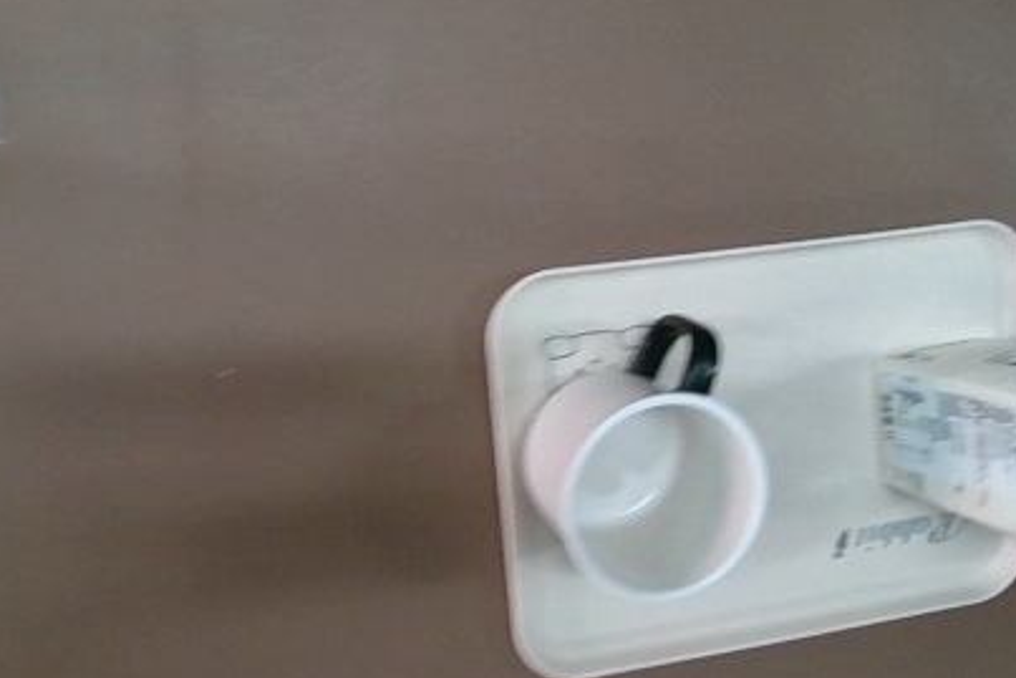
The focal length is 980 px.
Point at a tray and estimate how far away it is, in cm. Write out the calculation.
Pixel: (853, 553)
Opposite edges: (749, 249), (794, 638)
Size in the image = √((794 − 749)² + (638 − 249)²) = 392 px
Physical size ≈ 22.1 cm
Distance from the camera = focal length × physical size ÷ size in the image = 980 × 22.1 ÷ 392 = 55.2 cm
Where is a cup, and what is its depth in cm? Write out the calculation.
Pixel: (644, 470)
Opposite edges: (594, 374), (724, 572)
Size in the image = √((724 − 594)² + (572 − 374)²) = 237 px
Physical size ≈ 11.4 cm
Distance from the camera = focal length × physical size ÷ size in the image = 980 × 11.4 ÷ 237 = 47.1 cm
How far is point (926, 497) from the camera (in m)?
0.51
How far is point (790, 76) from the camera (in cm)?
50.2
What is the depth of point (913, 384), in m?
0.50
